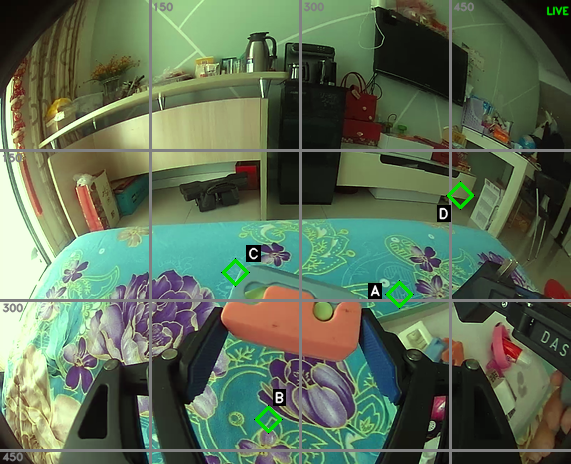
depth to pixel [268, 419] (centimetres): 15.2
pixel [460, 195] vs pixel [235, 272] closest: pixel [235, 272]
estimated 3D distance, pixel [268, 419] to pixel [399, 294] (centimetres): 21.8
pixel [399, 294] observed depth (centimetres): 26.2
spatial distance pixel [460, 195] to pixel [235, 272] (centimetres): 196.0
